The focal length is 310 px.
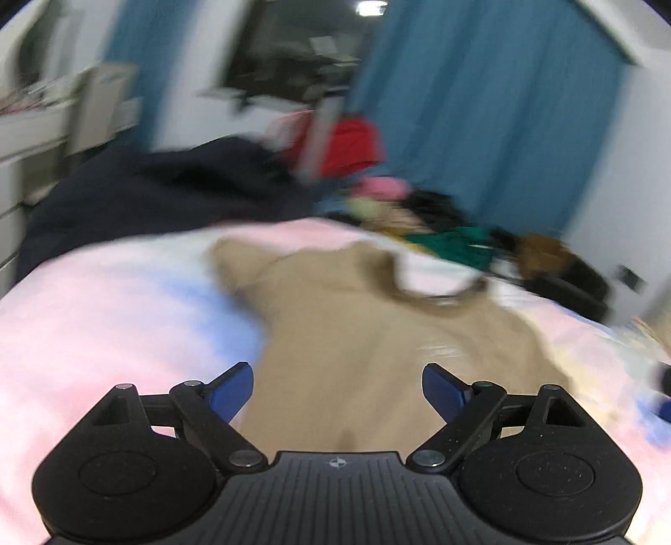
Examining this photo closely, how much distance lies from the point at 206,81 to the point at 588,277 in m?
2.35

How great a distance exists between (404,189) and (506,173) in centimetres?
68.1

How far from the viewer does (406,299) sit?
0.42 meters

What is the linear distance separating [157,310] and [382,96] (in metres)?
1.41

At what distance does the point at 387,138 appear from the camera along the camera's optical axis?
1364mm

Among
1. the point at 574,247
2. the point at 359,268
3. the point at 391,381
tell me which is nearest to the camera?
the point at 391,381

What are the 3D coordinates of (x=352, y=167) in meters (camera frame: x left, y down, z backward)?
(-0.054, -0.490, -1.176)

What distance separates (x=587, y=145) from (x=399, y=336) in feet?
6.92

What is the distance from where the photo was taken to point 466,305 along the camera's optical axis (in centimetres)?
42.5

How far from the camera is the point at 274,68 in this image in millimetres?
1358

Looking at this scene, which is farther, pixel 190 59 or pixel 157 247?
pixel 190 59

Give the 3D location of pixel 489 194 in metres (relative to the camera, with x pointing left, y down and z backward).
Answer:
(-0.850, -0.548, -1.567)

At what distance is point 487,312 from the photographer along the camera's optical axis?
0.43 meters

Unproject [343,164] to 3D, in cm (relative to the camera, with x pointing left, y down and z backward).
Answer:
(-1.7, -49.7, -116.7)

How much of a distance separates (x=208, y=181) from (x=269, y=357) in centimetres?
29.1

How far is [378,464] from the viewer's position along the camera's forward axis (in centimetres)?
5.8

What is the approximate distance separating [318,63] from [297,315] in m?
0.84

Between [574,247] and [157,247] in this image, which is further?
[574,247]

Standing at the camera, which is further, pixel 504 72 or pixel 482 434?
pixel 504 72

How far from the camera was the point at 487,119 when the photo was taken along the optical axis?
1.35 metres

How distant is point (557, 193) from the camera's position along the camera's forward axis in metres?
1.58

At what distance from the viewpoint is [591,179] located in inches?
59.45

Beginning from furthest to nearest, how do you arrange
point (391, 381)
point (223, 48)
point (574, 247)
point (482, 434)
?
1. point (574, 247)
2. point (223, 48)
3. point (391, 381)
4. point (482, 434)
